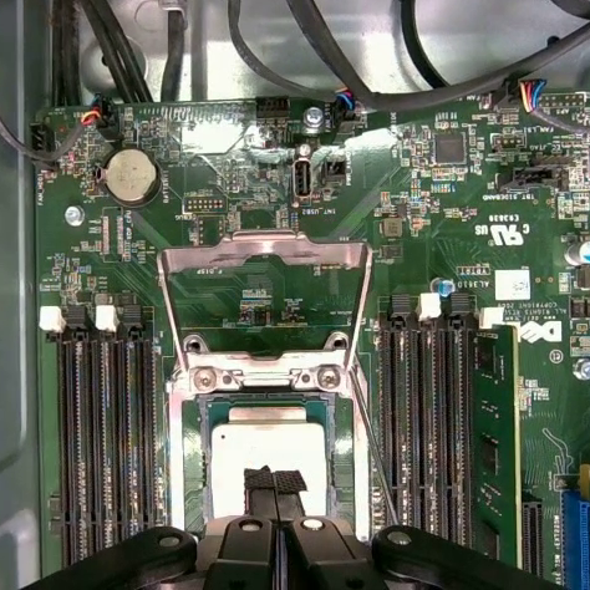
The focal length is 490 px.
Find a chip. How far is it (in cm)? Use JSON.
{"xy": [448, 145], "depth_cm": 18.8}
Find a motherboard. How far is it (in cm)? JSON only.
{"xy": [382, 306], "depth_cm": 18.8}
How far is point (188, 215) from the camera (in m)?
0.192
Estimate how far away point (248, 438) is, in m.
0.182
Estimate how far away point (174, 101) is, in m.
0.208
